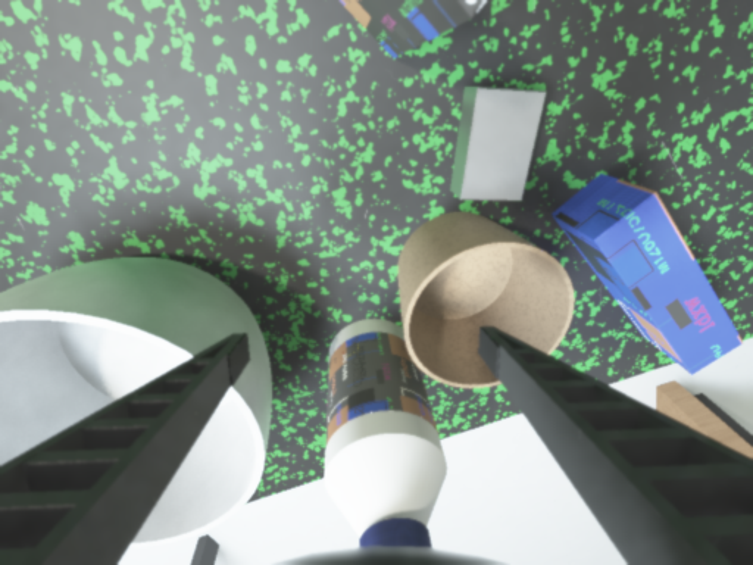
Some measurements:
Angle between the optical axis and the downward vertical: 28°
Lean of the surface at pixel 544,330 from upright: 4°
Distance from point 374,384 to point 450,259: 7.8 centimetres
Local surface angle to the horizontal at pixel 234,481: 88°
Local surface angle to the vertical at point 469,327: 6°
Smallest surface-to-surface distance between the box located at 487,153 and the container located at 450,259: 1.1 centimetres
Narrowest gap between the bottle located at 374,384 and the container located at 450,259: 1.3 centimetres
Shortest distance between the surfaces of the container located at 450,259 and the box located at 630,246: 2.5 centimetres
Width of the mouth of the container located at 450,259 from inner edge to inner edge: 7.9 centimetres
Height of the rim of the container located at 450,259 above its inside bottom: 5.6 centimetres
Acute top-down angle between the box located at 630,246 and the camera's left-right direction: 46°
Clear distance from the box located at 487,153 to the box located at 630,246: 3.4 centimetres
